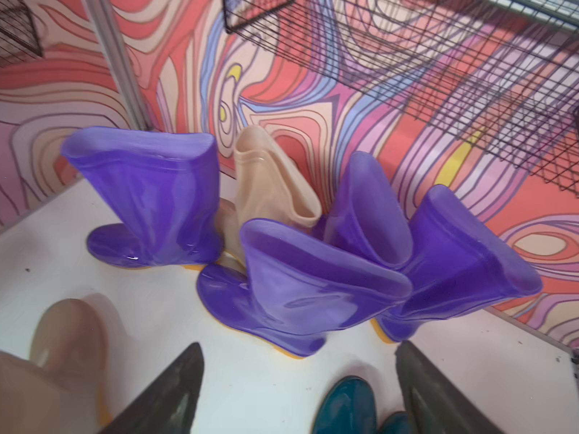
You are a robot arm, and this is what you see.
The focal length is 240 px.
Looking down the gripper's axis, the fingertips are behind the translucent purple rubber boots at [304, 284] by 124 mm.
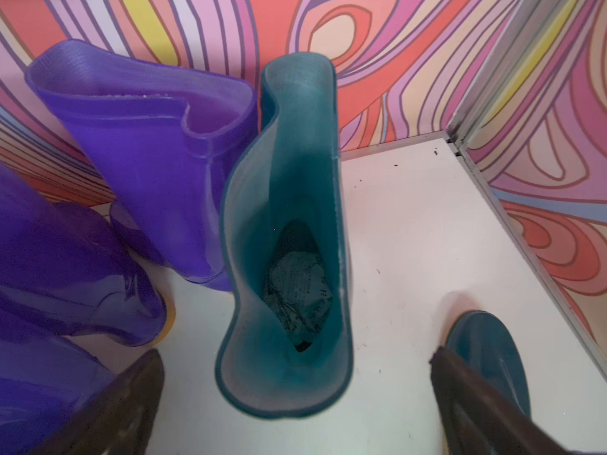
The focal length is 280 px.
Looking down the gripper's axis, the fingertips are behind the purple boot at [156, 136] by 112 mm.
